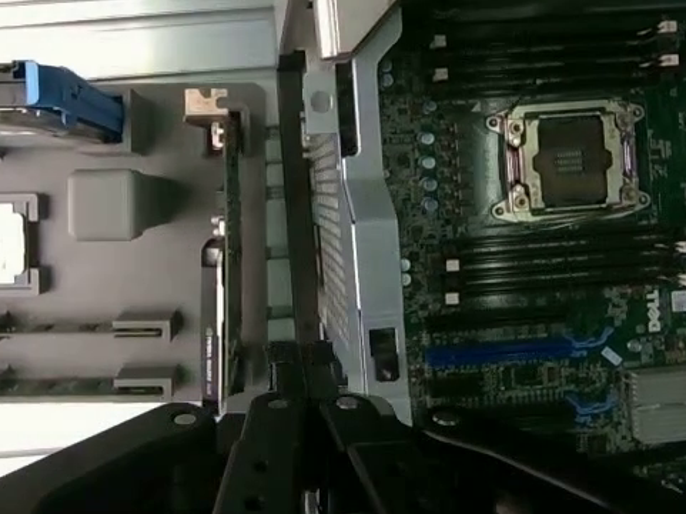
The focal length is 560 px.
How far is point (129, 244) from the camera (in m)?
0.36
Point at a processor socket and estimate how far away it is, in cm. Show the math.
Location: (571, 150)
Opposite edges: (505, 165), (634, 156)
Apparent size = sqrt((634 - 505)**2 + (165 - 156)**2) = 129 px
Physical size ~ 8.4 cm
Distance from the camera = focal length * physical size / apparent size = 560 * 8.4 / 129 = 36.5 cm
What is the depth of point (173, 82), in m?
0.37
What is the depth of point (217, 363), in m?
0.29
